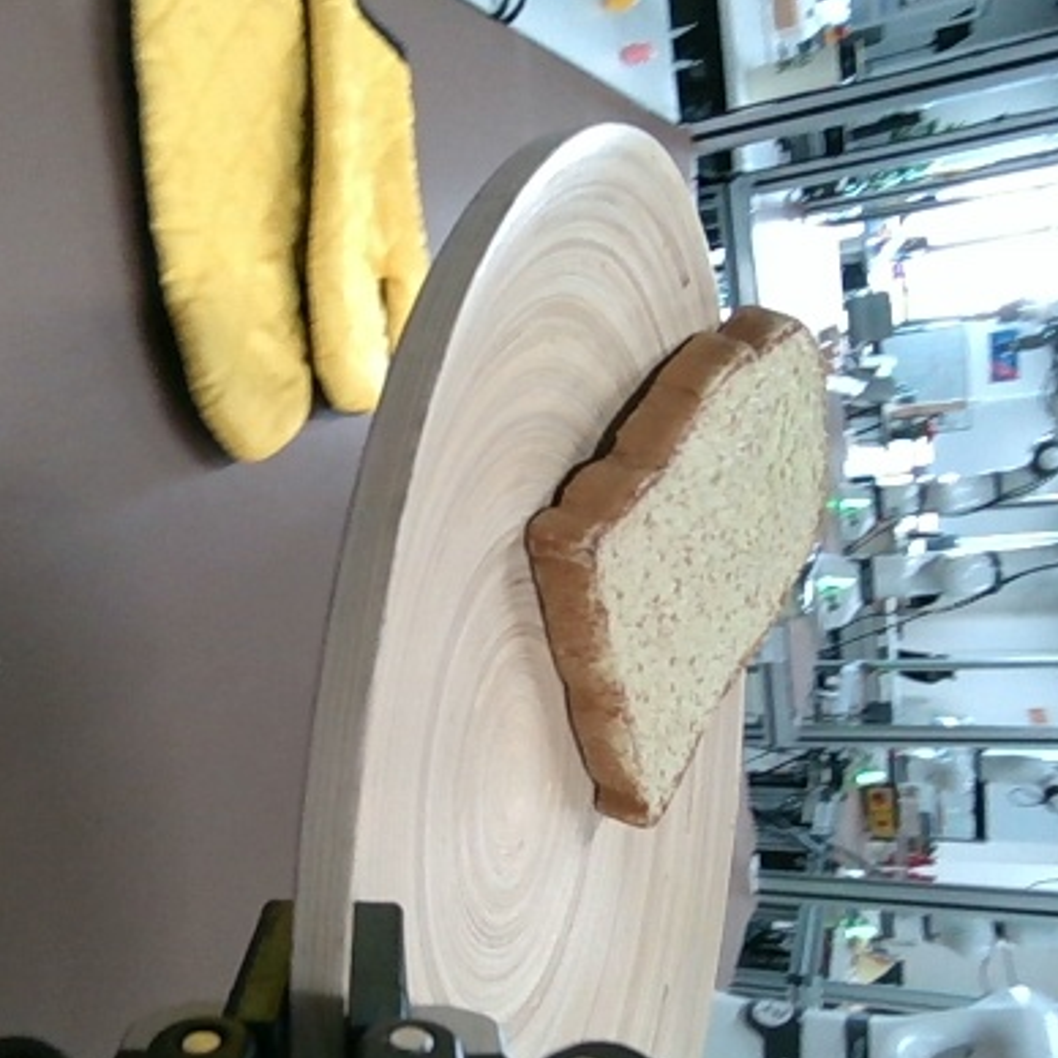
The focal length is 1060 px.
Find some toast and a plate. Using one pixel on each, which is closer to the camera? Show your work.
Toast: pixel (685, 571), depth ~ 29.1 cm
Plate: pixel (467, 674), depth ~ 23.2 cm
Depths: 23.2 < 29.1
Closer to the camera: plate
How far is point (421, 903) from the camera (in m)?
0.215
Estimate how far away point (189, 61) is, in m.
0.425
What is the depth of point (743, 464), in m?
0.301
